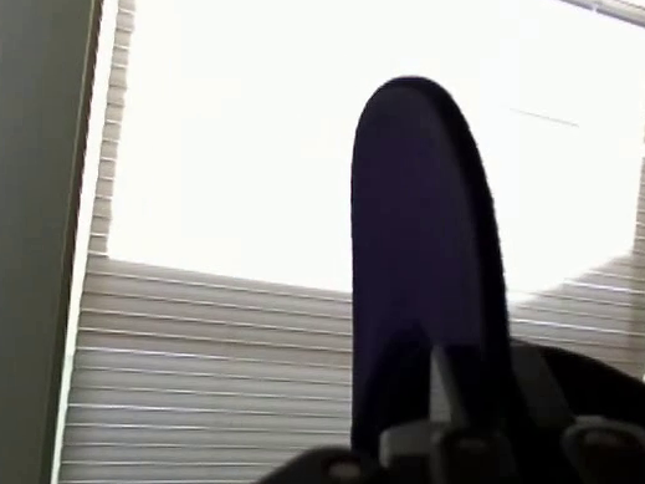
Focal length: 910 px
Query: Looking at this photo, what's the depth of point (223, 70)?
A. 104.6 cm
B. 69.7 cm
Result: A.
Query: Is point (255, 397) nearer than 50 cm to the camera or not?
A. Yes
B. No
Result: B.
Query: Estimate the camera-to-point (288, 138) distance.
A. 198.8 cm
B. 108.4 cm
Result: B.
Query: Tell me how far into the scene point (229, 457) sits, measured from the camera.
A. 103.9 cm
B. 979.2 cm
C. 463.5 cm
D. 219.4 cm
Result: A.
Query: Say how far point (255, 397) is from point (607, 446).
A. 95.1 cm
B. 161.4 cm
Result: A.
